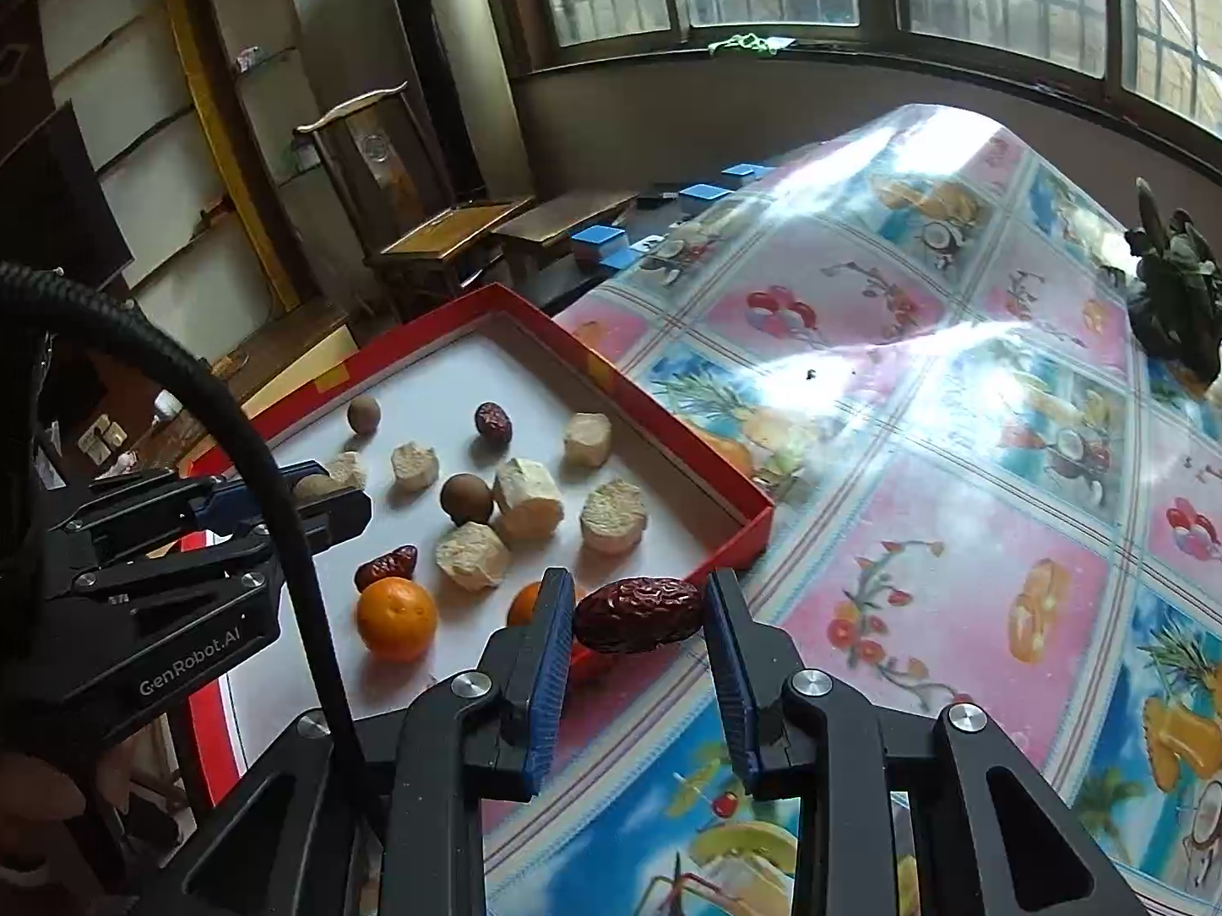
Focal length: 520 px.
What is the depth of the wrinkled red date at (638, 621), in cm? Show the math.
Actual span ≈ 1.8 cm
Opposite edges: (638, 577), (638, 653)
Span in the image = 653 − 577 = 76 px
Distance = focal length × actual span / span in the image = 520 × 1.8 / 76 = 12.3 cm
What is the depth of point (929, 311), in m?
0.305
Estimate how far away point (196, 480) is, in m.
0.147
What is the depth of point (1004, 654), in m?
0.157
